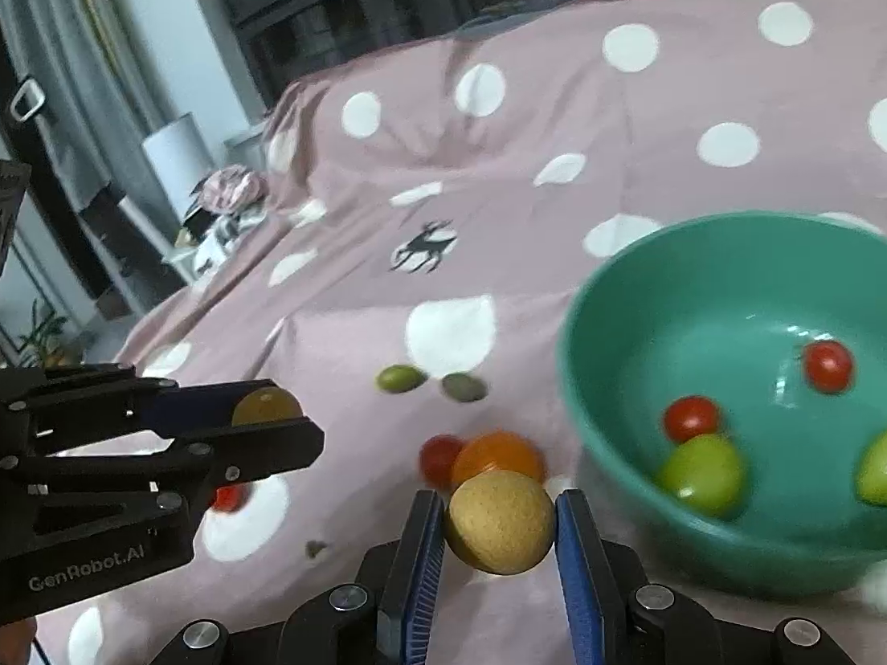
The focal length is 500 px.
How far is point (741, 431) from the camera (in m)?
0.239
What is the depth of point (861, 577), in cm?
13.8
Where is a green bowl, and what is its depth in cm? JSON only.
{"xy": [709, 308], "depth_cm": 27.9}
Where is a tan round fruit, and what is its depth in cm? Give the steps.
Pixel: (500, 528)
Endpoints: (494, 573), (508, 471)
Size in pixels = sqrt((508 - 494)^2 + (573 - 471)^2) = 103 px
True size ≈ 2.5 cm
Depth = focal length * true size / size in pixels = 500 * 2.5 / 103 = 12.1 cm
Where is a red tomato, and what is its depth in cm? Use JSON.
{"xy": [692, 416], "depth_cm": 22.7}
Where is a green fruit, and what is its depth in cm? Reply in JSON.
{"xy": [705, 474], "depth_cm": 19.1}
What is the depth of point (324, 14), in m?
1.066
